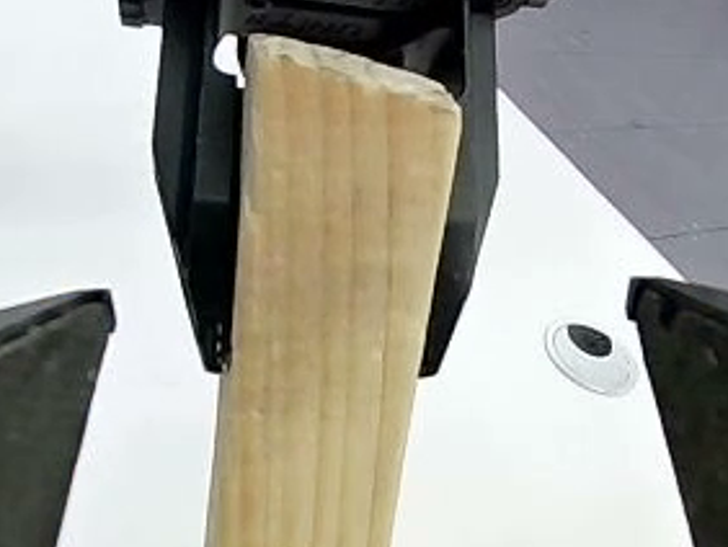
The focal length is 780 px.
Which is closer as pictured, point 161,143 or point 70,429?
point 70,429

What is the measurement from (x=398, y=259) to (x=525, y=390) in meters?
0.303

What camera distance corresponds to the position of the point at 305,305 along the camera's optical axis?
0.432 feet

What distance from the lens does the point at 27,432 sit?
80 mm

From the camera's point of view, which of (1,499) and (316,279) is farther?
(316,279)

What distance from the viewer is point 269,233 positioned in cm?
12.7

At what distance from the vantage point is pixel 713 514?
82 mm

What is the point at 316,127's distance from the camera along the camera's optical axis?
0.123m

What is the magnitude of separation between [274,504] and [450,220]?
62 mm

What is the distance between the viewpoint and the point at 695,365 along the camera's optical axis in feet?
0.278

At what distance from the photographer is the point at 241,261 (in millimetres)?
130

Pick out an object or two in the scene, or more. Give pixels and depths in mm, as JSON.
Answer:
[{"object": "held leg", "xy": [331, 308], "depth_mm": 133}]

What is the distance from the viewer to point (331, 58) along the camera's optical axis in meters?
0.127

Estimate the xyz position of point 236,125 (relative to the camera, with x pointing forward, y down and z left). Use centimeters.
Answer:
(14.6, -2.8, 2.4)

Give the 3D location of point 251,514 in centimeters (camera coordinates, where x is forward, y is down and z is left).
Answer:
(14.6, 4.4, 2.0)

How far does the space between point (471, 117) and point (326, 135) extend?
0.044 m

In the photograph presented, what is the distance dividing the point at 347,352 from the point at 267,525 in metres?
0.037

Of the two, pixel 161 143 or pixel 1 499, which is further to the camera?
pixel 161 143
